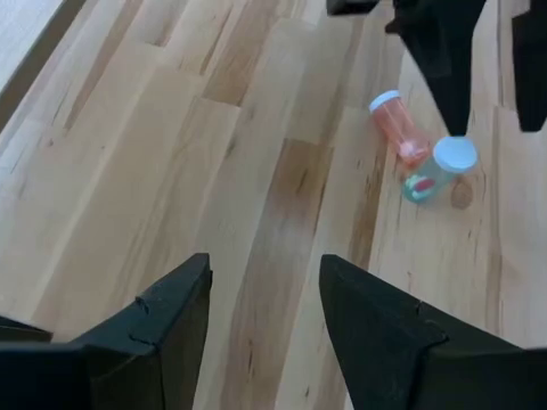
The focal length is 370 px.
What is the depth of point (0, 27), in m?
0.159
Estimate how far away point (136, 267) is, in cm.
26.9
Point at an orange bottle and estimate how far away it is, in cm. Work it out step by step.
Pixel: (409, 142)
Opposite edges: (386, 137), (411, 122)
Span in the image = √((411 - 386)² + (137 - 122)²) = 29 px
Actual span ≈ 2.4 cm
Distance = focal length · actual span / span in the image = 370 · 2.4 / 29 = 30.6 cm
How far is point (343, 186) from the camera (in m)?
0.298
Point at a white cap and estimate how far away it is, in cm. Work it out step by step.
Pixel: (455, 149)
Opposite edges: (433, 155), (476, 155)
Span in the image = 476 - 433 = 43 px
Actual span ≈ 2.8 cm
Distance = focal length · actual span / span in the image = 370 · 2.8 / 43 = 24.1 cm
